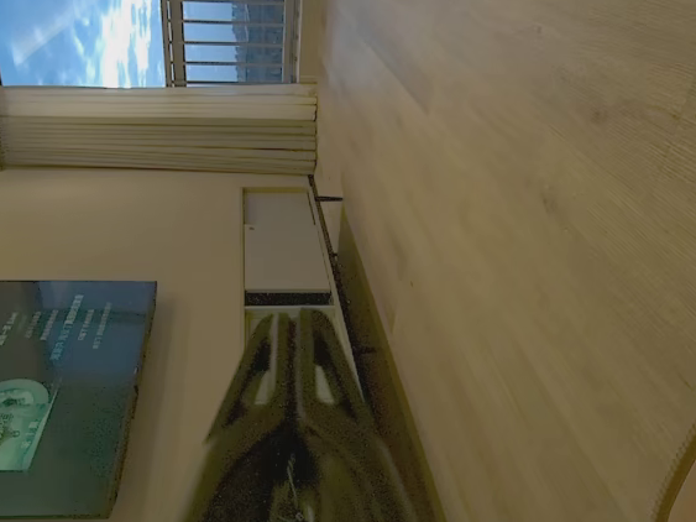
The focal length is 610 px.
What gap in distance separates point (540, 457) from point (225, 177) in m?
3.249

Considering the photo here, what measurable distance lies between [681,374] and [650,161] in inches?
10.15

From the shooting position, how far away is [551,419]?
3.520 ft

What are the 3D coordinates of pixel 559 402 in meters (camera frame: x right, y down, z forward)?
(0.340, 0.229, 1.045)

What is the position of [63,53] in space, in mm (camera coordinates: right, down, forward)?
(-1983, -1445, 4084)

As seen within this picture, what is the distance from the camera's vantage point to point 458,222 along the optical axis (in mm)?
1496

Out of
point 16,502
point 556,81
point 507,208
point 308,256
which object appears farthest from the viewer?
point 308,256

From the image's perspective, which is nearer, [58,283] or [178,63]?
[58,283]

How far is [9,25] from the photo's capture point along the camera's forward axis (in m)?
3.993

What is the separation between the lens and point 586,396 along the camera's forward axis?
37.83 inches

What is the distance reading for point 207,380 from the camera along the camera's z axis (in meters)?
2.288

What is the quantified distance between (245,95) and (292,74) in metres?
0.415

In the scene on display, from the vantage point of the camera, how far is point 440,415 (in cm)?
164.7

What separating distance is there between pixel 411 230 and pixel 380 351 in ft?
1.989

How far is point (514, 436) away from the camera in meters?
1.215

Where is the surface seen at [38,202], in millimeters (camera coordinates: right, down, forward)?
(-1882, -352, 3598)

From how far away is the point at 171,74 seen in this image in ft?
13.742

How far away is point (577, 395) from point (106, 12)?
4074 mm

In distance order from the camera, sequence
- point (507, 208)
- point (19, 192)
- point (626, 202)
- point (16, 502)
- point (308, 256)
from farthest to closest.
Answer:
point (19, 192) > point (308, 256) > point (16, 502) > point (507, 208) > point (626, 202)

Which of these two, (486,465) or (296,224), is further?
(296,224)

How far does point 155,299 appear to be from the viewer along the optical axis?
2.580 m

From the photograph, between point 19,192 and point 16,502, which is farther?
point 19,192

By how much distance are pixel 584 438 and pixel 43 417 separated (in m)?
1.684
